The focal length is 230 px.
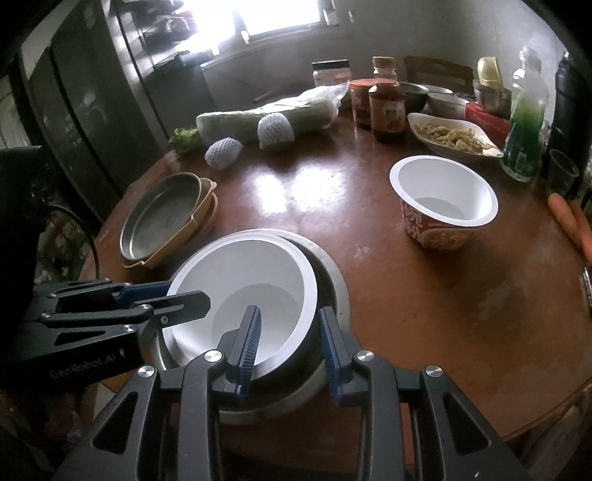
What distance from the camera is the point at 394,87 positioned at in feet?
0.866

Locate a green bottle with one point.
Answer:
[525,122]

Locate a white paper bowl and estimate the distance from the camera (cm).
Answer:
[259, 266], 17.9 cm

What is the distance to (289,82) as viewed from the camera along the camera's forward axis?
107.5cm

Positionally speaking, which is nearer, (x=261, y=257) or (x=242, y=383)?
(x=242, y=383)

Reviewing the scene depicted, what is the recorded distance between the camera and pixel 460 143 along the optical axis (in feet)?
0.861

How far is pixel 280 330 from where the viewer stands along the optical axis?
0.521 feet

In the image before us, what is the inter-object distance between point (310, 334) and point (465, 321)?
13.4 cm

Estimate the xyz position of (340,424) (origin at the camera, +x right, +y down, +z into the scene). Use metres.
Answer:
(0.033, 0.116, 0.121)

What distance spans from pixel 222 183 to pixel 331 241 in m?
0.221

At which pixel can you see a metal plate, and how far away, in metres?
[163,218], 0.273 metres

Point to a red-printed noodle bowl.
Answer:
[444, 200]

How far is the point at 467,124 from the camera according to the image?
296 millimetres

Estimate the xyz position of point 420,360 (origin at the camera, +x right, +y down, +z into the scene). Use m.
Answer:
(0.094, 0.078, 0.135)

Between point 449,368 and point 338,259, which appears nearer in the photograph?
point 449,368

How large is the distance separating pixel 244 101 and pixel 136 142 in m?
0.728

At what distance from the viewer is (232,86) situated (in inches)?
43.26

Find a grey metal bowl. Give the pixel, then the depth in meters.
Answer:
(335,281), 0.143 meters

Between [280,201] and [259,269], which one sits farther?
[280,201]

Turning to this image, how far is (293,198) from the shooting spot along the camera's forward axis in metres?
0.281

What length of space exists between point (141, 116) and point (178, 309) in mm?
983

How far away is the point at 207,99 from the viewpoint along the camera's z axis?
3.578ft
